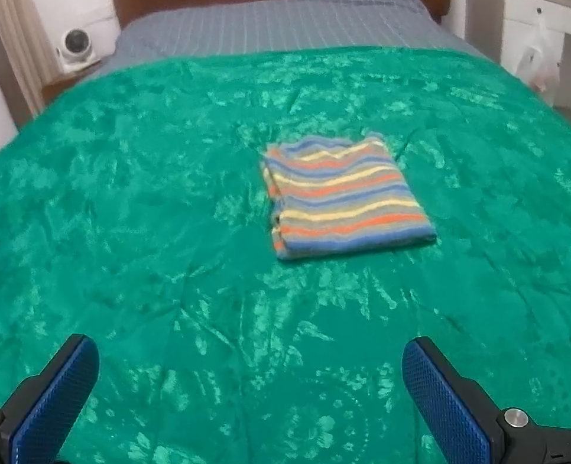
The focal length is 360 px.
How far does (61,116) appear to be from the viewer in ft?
2.92

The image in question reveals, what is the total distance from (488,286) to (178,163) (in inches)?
19.94

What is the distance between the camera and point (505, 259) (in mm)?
388

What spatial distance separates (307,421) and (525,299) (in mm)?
273

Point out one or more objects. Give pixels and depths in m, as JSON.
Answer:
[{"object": "green bedspread", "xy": [194, 315], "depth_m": 0.365}]

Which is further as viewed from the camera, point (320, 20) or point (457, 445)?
point (320, 20)

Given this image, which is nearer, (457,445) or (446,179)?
(457,445)

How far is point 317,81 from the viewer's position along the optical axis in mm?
853

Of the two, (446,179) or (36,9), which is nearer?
(446,179)

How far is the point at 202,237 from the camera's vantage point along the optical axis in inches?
17.90

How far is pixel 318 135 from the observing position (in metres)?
0.59

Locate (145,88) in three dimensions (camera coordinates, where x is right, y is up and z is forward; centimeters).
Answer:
(-40.8, 43.2, 97.2)

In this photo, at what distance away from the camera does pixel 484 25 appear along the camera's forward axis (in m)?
1.52

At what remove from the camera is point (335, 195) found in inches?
18.38

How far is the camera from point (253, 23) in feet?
4.51

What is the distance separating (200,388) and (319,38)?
1288 millimetres

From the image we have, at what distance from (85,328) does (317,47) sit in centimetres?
116.9

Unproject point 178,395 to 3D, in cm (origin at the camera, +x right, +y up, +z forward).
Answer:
(-9.7, -15.3, 30.4)
